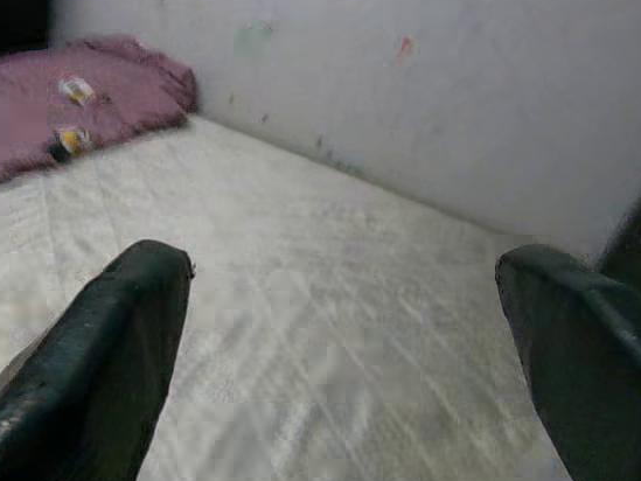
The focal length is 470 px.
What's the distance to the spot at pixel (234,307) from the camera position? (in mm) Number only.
718

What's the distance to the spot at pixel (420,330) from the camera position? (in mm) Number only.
813

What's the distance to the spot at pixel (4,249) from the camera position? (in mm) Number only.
684

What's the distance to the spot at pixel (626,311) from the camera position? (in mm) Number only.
71

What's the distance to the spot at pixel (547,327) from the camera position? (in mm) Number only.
86

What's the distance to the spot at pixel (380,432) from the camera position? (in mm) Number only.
600

